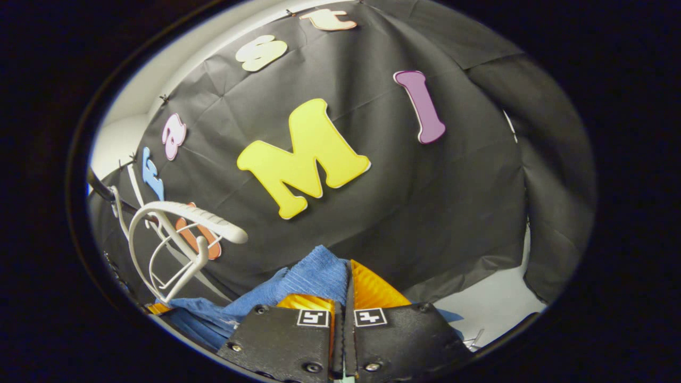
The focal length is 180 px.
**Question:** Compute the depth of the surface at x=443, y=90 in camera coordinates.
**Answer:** 407 millimetres.

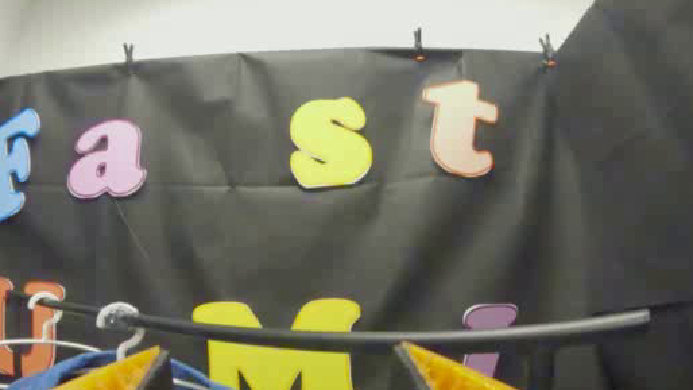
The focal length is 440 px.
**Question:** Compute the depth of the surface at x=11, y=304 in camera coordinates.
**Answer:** 774 millimetres.

